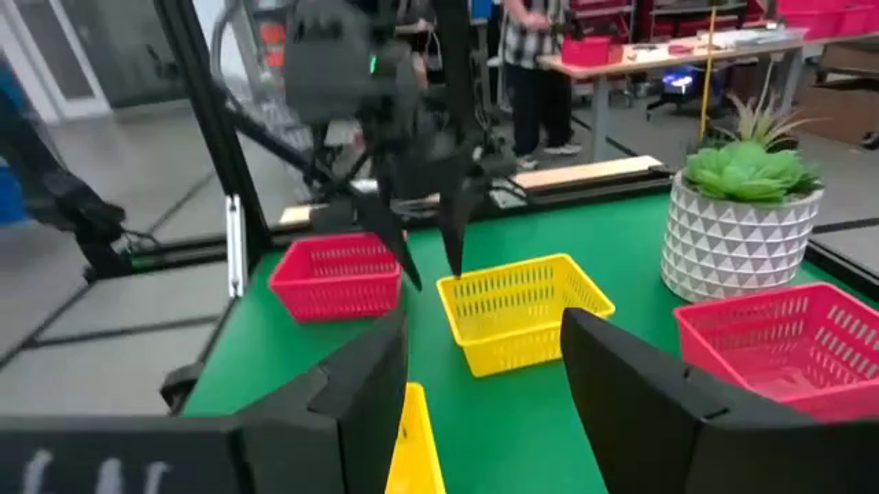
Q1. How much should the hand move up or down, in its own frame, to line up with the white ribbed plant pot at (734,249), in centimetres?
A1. 9 centimeters down

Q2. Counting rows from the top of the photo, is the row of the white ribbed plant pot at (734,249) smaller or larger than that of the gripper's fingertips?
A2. smaller

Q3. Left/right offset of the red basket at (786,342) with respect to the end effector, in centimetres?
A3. 31 centimeters to the right

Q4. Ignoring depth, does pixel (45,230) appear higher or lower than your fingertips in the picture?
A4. higher

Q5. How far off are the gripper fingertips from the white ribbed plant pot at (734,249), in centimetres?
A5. ~42 centimeters

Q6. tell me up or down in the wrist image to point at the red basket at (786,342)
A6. down

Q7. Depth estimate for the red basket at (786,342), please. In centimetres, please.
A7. ~41 centimeters

